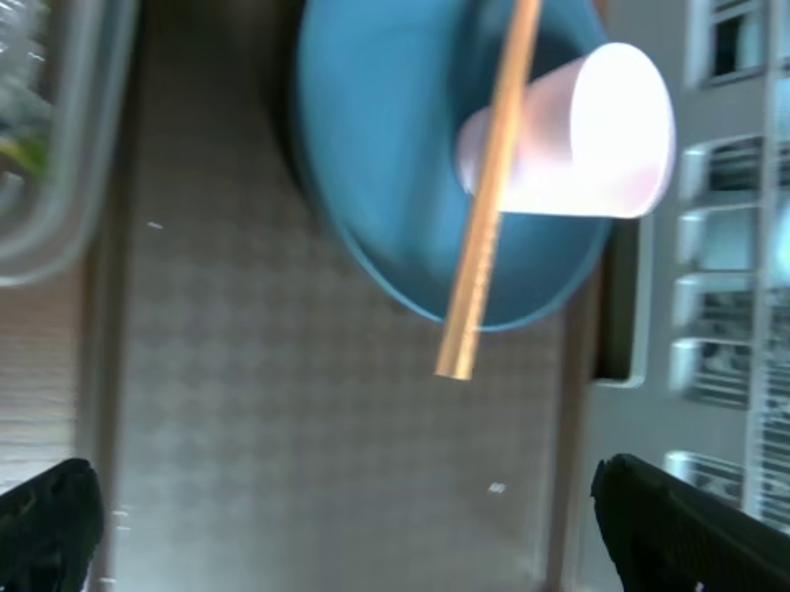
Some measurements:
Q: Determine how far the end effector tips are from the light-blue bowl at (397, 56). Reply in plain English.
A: The light-blue bowl at (397, 56) sits 24.0 centimetres from the gripper's fingertips.
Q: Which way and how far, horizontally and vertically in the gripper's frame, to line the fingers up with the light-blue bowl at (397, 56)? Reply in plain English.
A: Aligning the claw with the light-blue bowl at (397, 56) in the end effector's frame takes 2.7 centimetres to the right and 6.2 centimetres up.
